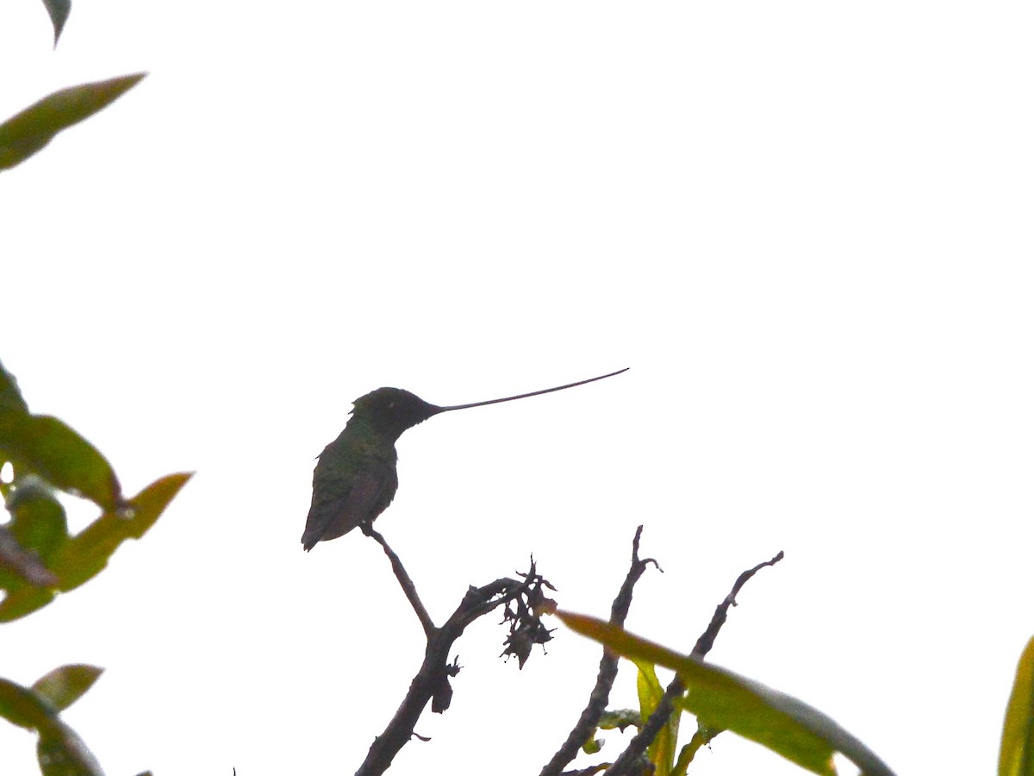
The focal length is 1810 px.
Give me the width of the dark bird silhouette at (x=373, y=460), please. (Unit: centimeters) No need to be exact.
4 cm

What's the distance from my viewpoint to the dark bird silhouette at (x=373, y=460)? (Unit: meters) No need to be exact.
0.82 m

